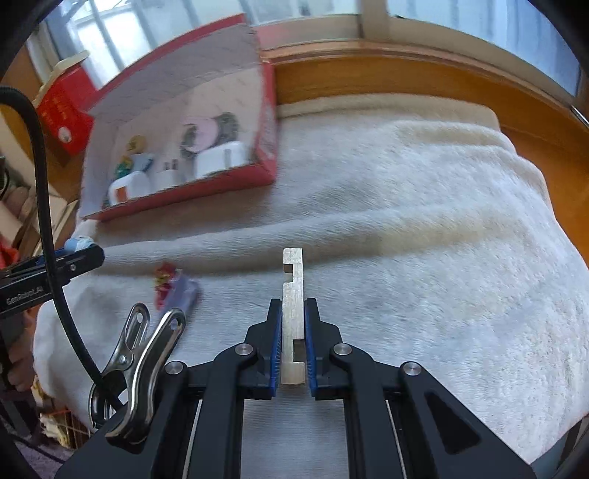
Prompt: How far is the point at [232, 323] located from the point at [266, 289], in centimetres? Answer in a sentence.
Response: A straight line from the point at [232, 323] to the point at [266, 289] would be 3.4 cm long.

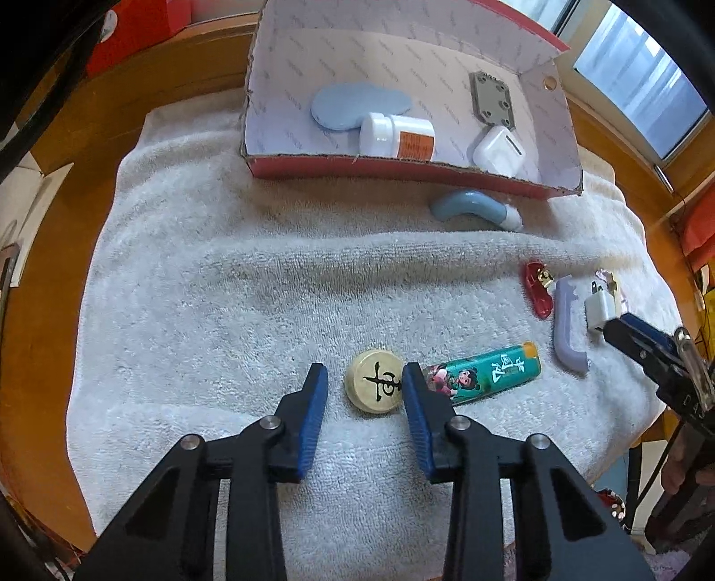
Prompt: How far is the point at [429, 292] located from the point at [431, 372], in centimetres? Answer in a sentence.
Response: A straight line from the point at [429, 292] to the point at [431, 372] would be 4.9 cm long.

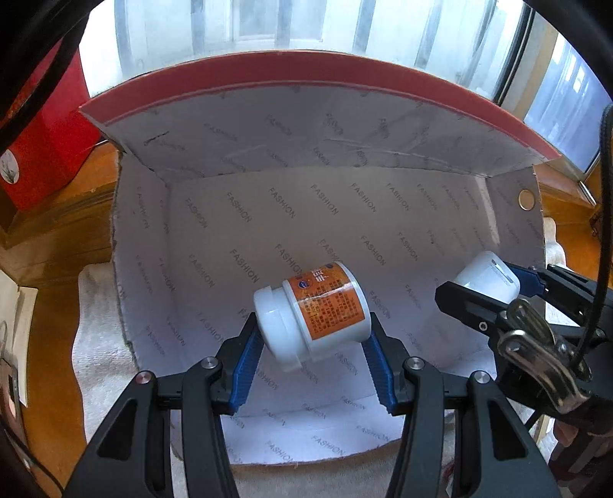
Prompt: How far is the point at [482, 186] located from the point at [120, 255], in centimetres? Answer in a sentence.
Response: A straight line from the point at [482, 186] to the point at [120, 255] would be 27.0 cm long.

